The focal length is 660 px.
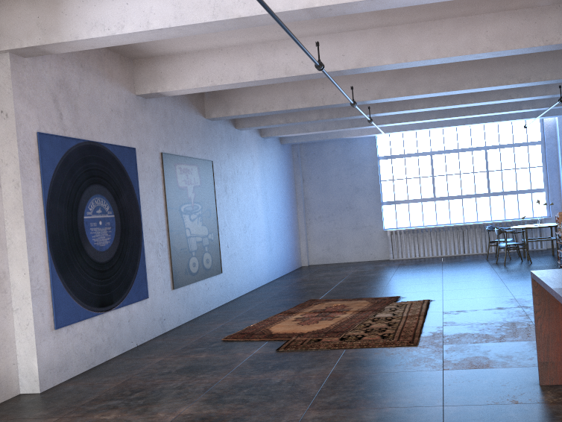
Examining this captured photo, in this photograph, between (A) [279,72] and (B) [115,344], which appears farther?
(A) [279,72]

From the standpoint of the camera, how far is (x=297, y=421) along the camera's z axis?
5.11 m

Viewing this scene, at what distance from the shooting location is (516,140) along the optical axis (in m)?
18.1

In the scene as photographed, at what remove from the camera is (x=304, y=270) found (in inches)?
706

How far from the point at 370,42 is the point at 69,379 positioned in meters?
5.57

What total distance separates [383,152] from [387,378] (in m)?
13.5

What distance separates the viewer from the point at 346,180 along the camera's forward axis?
19.2 meters

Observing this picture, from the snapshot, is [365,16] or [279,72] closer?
[365,16]

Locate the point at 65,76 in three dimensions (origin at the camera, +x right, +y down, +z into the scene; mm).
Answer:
(-2491, -1557, 7860)

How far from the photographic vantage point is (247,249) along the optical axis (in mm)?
14225

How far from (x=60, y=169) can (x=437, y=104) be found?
26.4 ft

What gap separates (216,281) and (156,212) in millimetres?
2663

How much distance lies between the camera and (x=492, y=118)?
54.5 feet

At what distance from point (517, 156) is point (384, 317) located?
10.7 metres

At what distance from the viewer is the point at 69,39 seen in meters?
6.62

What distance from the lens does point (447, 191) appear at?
18.6 meters

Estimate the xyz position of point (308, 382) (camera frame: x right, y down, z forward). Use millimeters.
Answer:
(260, 1625, 6220)

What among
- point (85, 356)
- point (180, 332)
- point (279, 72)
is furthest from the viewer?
point (180, 332)

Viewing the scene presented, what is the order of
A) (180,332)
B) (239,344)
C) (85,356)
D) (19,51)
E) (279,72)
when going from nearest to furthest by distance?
(19,51), (85,356), (239,344), (279,72), (180,332)

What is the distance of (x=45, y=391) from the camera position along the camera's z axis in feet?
22.7

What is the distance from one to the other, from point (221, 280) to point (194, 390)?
611cm

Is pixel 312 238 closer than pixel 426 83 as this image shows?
No

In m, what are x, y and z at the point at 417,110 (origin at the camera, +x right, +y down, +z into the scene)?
(2.78, -2.05, 13.38)
